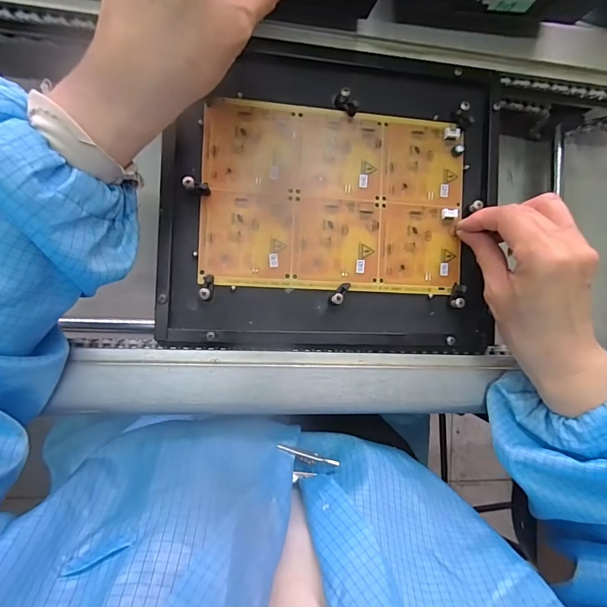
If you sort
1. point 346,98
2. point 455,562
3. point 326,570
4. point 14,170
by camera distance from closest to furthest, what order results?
point 14,170
point 326,570
point 455,562
point 346,98

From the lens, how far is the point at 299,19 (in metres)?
0.341

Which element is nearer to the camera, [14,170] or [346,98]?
[14,170]

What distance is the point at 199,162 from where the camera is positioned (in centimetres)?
30.8

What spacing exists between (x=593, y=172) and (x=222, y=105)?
44.1cm

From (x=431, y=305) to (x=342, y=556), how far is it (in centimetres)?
19.7

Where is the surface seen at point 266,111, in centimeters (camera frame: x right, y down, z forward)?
(-2.9, -15.1, 31.6)

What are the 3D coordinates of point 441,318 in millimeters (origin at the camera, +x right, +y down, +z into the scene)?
(115, 13, 335)

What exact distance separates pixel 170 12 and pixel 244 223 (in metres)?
0.154

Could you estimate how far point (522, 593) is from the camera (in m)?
0.237

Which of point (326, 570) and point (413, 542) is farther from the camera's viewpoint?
point (413, 542)

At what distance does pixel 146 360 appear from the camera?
29.1 cm

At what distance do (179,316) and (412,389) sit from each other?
19.2cm

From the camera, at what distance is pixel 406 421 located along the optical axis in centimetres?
57.1

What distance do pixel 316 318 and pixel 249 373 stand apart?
68 mm

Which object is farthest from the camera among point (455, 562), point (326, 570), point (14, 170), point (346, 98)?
point (346, 98)

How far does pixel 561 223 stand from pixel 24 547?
0.362 meters

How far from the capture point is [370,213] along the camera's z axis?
326mm

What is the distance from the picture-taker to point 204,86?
0.196 m

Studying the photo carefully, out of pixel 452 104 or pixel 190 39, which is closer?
pixel 190 39

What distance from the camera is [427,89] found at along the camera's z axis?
0.336m

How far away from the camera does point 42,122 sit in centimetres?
18.1

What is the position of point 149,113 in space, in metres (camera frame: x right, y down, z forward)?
(-0.072, -0.088, 0.187)
